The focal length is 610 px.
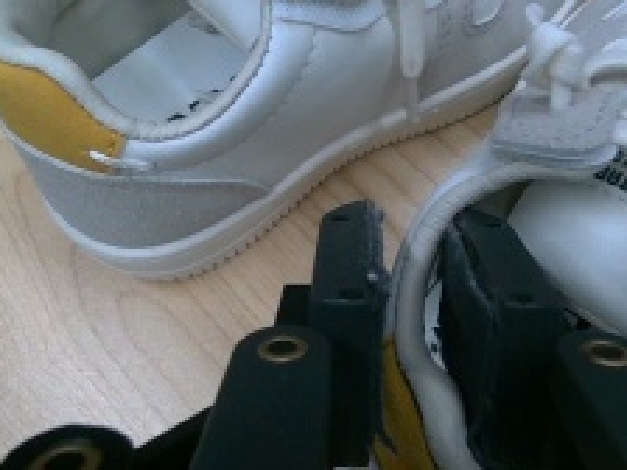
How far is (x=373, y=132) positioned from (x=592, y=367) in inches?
3.77

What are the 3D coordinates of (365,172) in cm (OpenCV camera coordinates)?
(1.5, -1.8, 16.9)

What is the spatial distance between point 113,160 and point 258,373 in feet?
0.203

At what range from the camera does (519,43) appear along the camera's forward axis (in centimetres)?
15.2

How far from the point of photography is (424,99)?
0.150m

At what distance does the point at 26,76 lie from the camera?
0.106 metres

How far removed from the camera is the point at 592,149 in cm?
8.3

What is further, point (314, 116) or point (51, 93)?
point (314, 116)

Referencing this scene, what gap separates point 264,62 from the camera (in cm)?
11.3

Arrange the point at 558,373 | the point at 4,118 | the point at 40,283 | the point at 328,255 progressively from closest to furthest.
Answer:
the point at 558,373 < the point at 328,255 < the point at 4,118 < the point at 40,283

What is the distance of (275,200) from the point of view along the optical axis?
14.8 centimetres

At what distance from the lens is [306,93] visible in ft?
0.395

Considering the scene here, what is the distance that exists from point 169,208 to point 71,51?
44 mm

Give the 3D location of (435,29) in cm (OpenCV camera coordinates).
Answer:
(2.7, -4.5, 13.2)

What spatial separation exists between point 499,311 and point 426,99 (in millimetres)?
89

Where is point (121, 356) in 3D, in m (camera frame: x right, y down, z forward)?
(-0.048, 0.031, 0.159)

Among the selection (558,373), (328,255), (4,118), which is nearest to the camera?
(558,373)

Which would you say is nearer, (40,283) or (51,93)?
(51,93)

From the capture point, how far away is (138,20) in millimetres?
146

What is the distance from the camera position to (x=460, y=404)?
0.283 ft

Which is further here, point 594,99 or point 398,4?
point 398,4

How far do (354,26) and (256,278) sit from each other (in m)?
0.072
